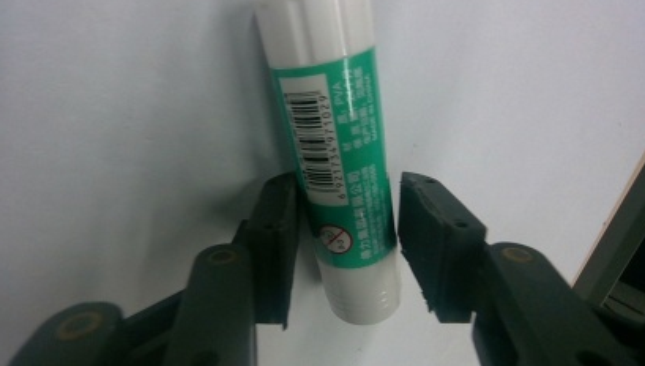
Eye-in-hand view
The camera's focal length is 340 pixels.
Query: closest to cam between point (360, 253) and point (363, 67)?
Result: Point (363, 67)
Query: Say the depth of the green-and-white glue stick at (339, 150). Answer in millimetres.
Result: Roughly 78 millimeters
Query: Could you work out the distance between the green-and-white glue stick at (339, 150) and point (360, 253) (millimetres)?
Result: Roughly 30 millimeters
